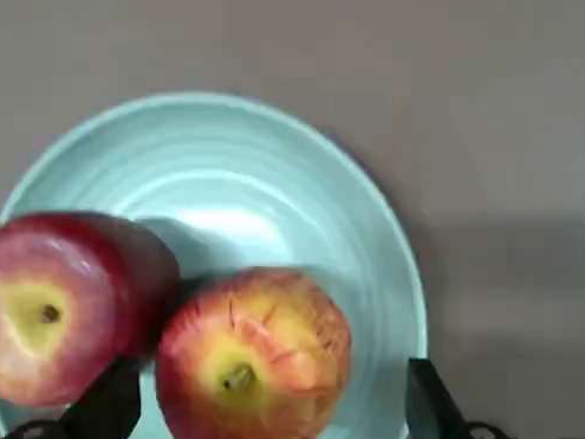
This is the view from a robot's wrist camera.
1. How far is the point at (521, 238) from where the picture was taken?
201 mm
2. Which is the more faraway one, the point at (456, 411) or the point at (181, 365)?
The point at (181, 365)
3. How far off is the point at (561, 353) from whoever took this picture?
198 mm
4. Is the point at (96, 322) nearer than 300 mm to the camera or not?
Yes
5. Let me check the distance from the point at (521, 238) to the point at (561, 353).
53 mm
6. The point at (96, 322) from the point at (370, 47), distance?
165 mm
